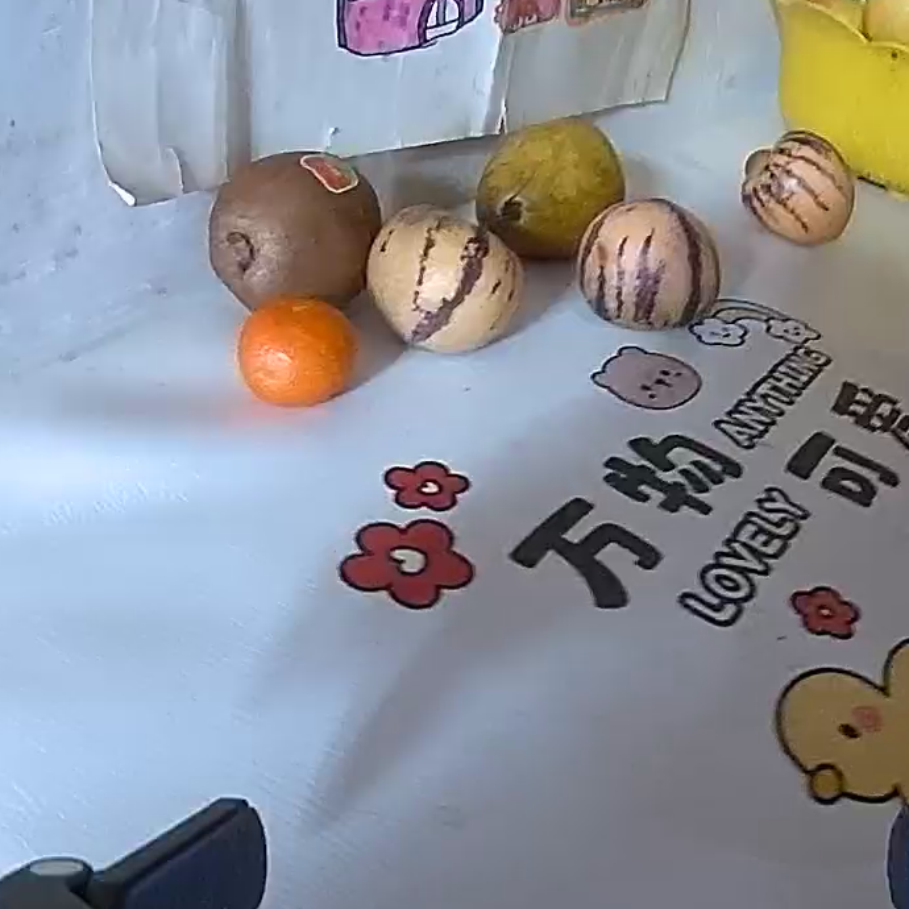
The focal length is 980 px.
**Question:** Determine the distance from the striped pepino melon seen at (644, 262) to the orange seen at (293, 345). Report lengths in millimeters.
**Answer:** 128 millimeters.

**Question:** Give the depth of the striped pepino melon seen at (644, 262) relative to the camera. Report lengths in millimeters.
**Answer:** 321 millimeters.

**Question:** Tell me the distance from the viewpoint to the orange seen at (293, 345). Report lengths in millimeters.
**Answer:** 256 millimeters.

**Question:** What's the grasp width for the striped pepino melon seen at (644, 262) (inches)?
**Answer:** 2.0 inches.

